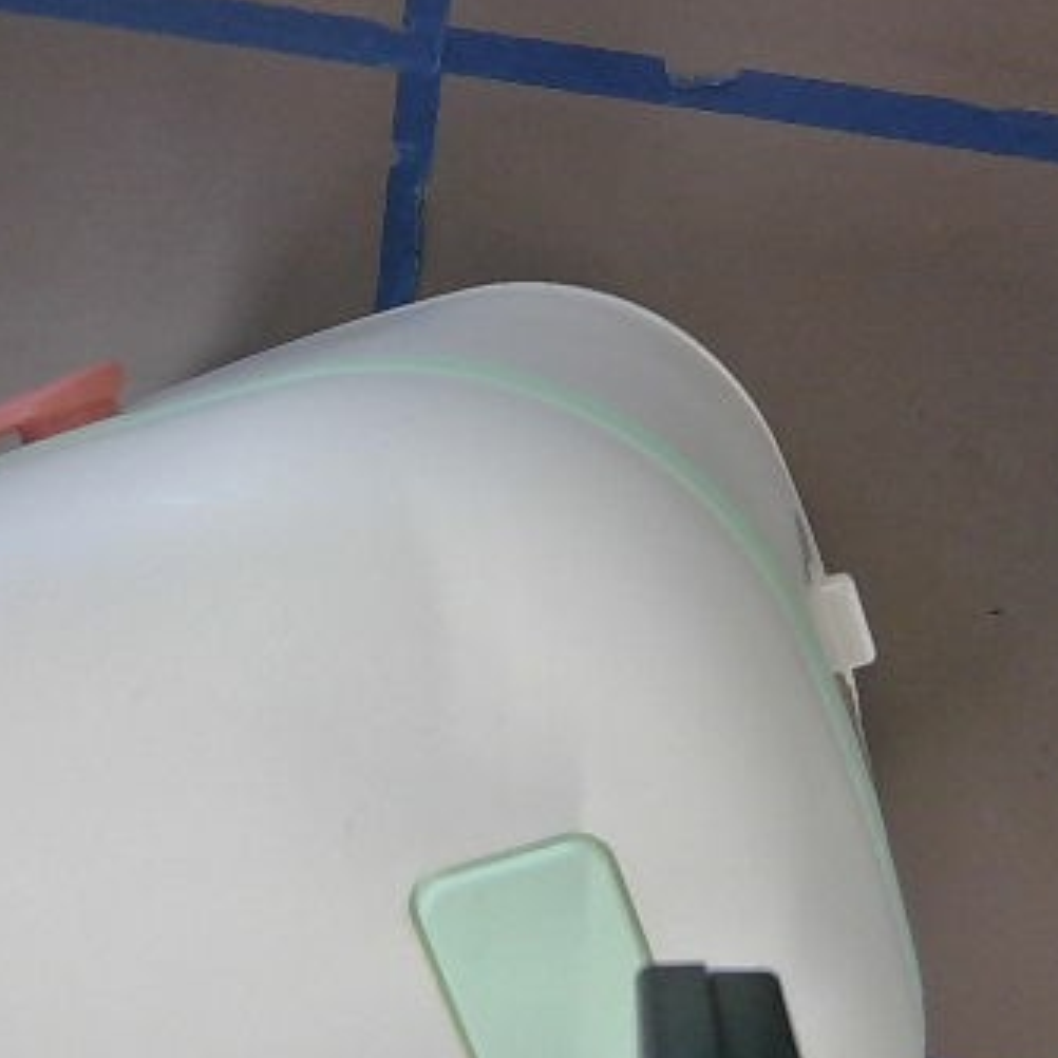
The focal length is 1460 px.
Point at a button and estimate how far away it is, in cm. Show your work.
Pixel: (530, 958)
Edge pixels: (453, 1023), (648, 958)
Size in pixels = √((648 − 453)² + (1023 − 958)²) = 206 px
True size ≈ 2.6 cm
Depth = focal length × true size ÷ size in pixels = 1460 × 2.6 ÷ 206 = 18.4 cm
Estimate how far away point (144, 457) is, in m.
0.184
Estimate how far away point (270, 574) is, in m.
0.173
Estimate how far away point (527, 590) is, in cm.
17.2
